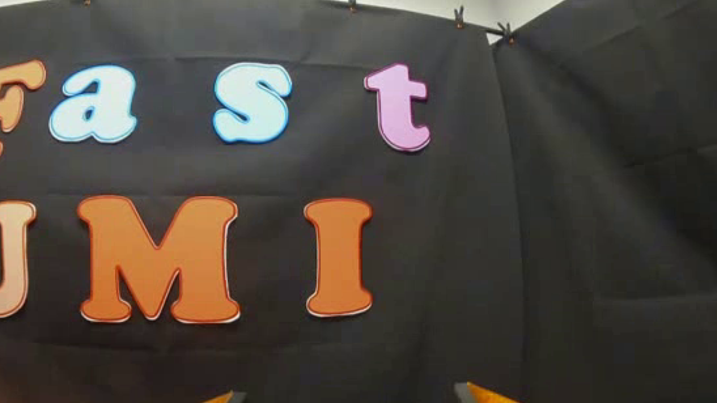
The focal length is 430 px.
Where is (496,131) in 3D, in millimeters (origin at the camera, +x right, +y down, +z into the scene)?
(440, -260, 1308)

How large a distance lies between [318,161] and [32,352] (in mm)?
929

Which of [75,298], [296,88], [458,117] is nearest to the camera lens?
[75,298]

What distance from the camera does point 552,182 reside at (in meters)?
1.137

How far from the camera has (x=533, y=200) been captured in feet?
3.909

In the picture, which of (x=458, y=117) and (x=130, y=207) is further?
(x=458, y=117)

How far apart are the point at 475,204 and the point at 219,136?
73.2 cm

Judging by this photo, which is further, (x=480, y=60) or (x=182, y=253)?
(x=480, y=60)

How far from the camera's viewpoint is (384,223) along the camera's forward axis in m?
1.097

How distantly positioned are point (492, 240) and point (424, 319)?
331 millimetres

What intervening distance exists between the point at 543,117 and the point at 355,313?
863mm

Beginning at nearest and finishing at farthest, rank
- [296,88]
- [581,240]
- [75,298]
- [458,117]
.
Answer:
1. [75,298]
2. [581,240]
3. [296,88]
4. [458,117]

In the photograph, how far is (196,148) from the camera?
1.007 metres

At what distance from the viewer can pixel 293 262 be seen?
3.279 ft

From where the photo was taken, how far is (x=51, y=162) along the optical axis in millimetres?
881

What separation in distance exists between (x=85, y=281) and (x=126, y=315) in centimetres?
13.5

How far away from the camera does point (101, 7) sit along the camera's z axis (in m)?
1.040

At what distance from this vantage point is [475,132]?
128.0cm

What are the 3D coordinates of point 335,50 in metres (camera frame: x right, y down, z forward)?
(-0.068, -0.525, 1.223)

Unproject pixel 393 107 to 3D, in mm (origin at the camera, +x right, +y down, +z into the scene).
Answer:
(100, -310, 1210)

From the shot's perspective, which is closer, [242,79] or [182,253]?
[182,253]

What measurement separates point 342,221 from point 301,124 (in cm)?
31.3

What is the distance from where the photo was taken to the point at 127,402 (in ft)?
2.614
